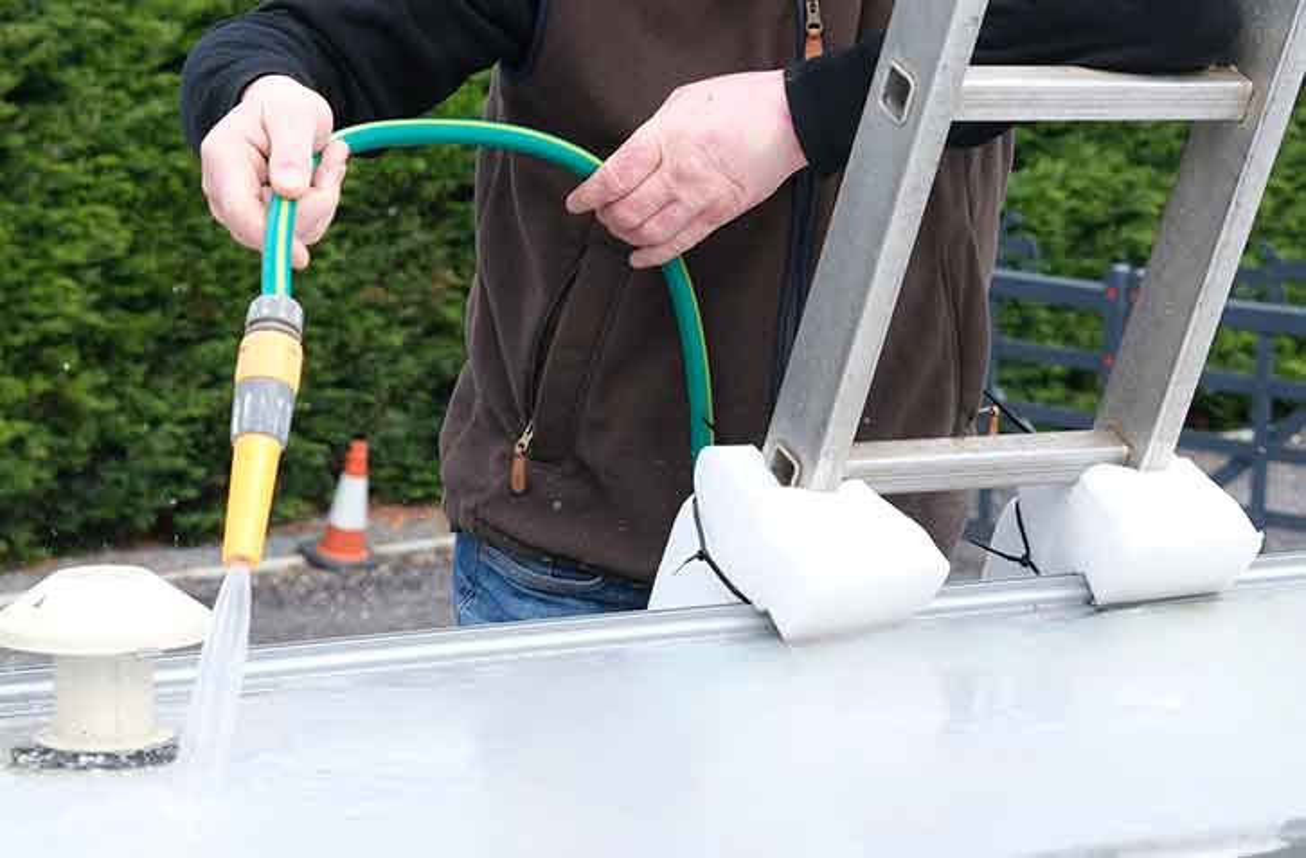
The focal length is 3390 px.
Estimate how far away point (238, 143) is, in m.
3.381
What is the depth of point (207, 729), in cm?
279.7
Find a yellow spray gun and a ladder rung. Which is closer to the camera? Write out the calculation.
Yellow spray gun: at (263, 421), depth: about 286.4 cm
Ladder rung: at (1101, 94), depth: about 321.2 cm
Comparison: 286.4 < 321.2
Closer: yellow spray gun
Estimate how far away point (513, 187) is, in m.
3.989
